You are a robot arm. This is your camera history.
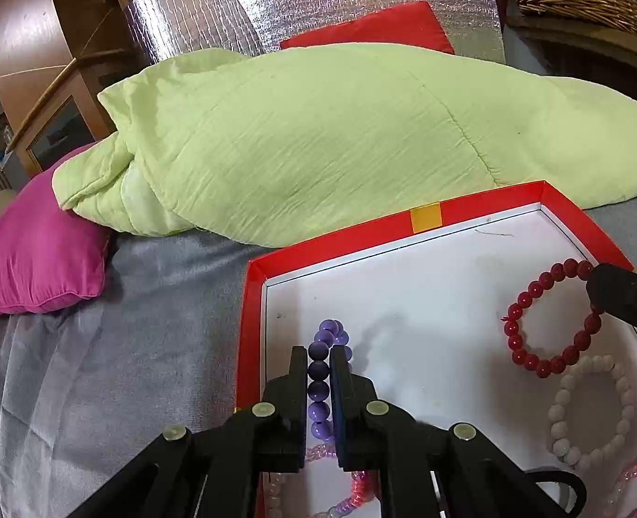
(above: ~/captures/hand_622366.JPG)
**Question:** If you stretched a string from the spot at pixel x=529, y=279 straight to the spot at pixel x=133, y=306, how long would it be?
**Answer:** Around 39.9 cm

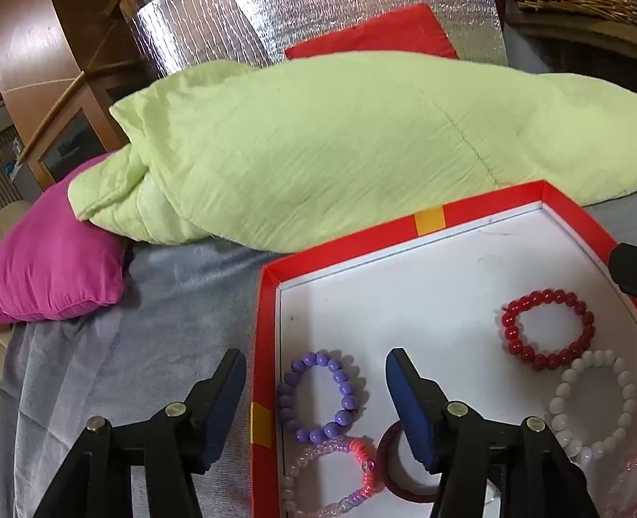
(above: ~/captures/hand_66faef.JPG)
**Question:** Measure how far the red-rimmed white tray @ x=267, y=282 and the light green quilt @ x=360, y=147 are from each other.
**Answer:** Around 12.8 cm

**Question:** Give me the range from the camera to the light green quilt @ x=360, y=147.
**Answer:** Around 20.8 cm

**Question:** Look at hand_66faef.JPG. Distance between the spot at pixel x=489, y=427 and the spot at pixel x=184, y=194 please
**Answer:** Around 25.3 cm

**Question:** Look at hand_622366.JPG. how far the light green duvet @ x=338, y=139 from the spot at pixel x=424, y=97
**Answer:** Around 7.8 cm

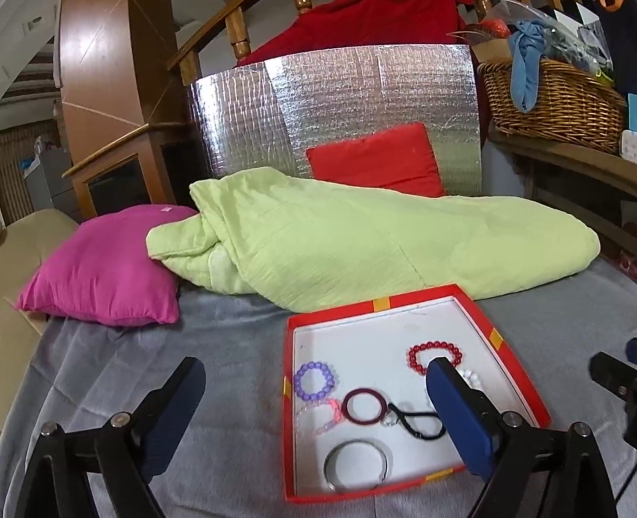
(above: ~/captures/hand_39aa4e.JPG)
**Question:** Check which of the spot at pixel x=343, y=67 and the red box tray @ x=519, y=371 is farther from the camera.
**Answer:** The spot at pixel x=343, y=67

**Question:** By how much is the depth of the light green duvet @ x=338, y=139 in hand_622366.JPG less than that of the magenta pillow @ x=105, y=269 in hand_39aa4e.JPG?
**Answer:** 24.3 cm

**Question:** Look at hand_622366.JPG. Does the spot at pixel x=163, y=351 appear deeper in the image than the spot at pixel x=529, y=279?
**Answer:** Yes

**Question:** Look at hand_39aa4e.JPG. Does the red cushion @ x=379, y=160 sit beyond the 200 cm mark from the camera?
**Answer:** No

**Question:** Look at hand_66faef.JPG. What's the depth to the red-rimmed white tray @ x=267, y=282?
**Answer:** Around 22.1 cm

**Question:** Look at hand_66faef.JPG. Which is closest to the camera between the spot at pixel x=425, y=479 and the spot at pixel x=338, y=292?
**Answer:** The spot at pixel x=425, y=479

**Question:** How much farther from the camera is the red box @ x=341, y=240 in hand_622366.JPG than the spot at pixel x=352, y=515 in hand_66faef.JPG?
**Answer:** 10.8 cm

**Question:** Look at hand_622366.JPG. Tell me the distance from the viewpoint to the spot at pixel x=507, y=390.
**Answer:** Around 11.5 cm

